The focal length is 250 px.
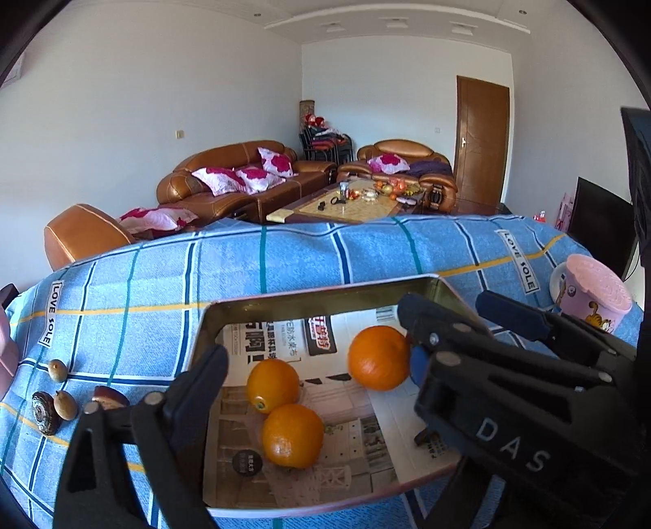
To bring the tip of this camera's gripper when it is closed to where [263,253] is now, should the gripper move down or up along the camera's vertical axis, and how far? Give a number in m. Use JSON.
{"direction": "up", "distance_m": 0.059}

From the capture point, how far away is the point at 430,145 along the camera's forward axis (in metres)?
3.23

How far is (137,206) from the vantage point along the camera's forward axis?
5.899ft

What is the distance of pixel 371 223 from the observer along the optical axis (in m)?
0.27

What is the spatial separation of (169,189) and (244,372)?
7.569 feet

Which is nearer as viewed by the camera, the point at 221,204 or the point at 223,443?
the point at 223,443

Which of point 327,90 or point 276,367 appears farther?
point 327,90

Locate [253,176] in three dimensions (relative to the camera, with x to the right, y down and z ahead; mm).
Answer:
(-629, -982, 2215)

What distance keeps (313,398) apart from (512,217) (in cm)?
38.5

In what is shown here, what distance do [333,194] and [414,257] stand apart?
161.4 cm

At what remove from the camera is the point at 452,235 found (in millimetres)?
258

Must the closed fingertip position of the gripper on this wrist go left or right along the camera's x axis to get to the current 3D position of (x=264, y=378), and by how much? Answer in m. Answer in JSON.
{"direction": "left", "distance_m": 0.033}

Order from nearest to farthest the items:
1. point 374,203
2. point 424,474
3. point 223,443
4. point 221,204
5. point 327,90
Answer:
point 424,474 < point 223,443 < point 374,203 < point 221,204 < point 327,90

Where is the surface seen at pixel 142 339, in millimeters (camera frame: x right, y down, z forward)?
(-172, 60, 194)

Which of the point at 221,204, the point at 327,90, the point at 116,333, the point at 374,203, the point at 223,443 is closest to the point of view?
the point at 223,443

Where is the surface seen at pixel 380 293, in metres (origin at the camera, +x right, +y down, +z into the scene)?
(0.053, 0.013, 0.207)

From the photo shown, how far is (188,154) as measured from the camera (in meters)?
2.15

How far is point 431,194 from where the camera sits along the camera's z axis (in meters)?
2.66

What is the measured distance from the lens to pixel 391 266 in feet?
0.80

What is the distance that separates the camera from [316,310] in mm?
207

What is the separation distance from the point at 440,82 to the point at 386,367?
4368mm

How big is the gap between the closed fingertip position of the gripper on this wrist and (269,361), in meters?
0.04

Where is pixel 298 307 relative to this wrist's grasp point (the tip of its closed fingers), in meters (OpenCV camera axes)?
(-0.016, -0.011, 0.070)

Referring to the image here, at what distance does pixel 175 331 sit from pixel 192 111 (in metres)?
2.82

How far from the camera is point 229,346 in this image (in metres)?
0.19

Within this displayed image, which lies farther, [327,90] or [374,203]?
[327,90]

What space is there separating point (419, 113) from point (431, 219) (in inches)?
157.11
